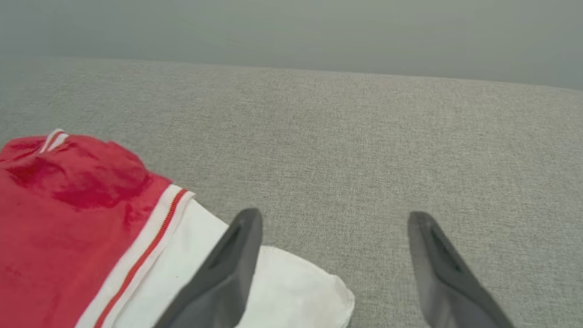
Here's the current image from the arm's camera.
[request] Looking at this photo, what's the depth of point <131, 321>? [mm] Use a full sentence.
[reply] Point <131, 321> appears at a camera distance of 170 mm.
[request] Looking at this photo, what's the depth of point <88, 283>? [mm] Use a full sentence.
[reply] Point <88, 283> appears at a camera distance of 178 mm.
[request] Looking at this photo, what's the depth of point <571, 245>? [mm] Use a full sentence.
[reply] Point <571, 245> appears at a camera distance of 204 mm.
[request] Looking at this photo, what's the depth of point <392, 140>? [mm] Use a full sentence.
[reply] Point <392, 140> appears at a camera distance of 280 mm.
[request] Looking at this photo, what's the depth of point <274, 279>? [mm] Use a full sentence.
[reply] Point <274, 279> appears at a camera distance of 186 mm.
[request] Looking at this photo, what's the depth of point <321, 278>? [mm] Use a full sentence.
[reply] Point <321, 278> appears at a camera distance of 187 mm.
